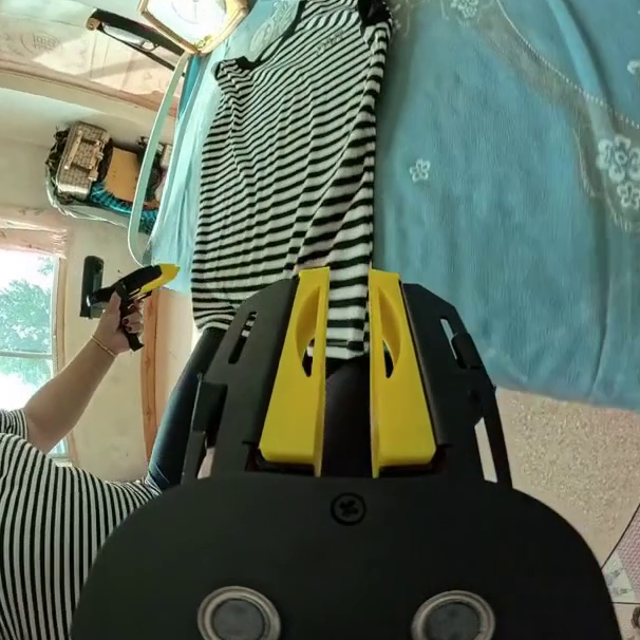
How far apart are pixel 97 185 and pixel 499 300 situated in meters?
2.869

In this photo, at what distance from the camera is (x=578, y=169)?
15.3 cm

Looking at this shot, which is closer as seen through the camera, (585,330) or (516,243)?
(585,330)

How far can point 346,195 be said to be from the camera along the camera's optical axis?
1.078 ft

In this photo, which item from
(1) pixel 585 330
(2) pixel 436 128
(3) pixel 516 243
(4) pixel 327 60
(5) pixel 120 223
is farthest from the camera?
(5) pixel 120 223

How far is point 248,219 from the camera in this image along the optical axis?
0.503 metres

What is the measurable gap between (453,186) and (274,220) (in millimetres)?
288

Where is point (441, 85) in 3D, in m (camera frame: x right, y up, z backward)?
(0.129, 0.254, -0.238)

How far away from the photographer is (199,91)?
877mm

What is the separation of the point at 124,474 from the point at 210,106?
4.297m

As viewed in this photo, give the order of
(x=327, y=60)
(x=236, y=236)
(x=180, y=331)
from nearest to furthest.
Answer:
(x=327, y=60)
(x=236, y=236)
(x=180, y=331)

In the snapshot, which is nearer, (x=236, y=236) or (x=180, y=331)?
(x=236, y=236)

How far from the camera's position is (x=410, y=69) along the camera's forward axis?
0.870 ft

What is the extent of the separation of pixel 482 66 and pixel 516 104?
0.228 ft

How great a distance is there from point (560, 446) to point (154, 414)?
395.2cm

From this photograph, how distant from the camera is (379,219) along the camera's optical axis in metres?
0.296

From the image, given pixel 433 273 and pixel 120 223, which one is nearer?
pixel 433 273

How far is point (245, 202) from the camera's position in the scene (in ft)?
1.698

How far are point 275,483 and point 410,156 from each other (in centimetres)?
31.5

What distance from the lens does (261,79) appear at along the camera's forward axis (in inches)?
20.29

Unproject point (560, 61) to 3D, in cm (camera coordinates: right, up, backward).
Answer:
(21.8, 23.1, -14.2)

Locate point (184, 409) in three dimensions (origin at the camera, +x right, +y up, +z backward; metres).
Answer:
(-0.236, -0.157, -0.480)

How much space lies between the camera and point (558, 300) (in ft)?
0.557
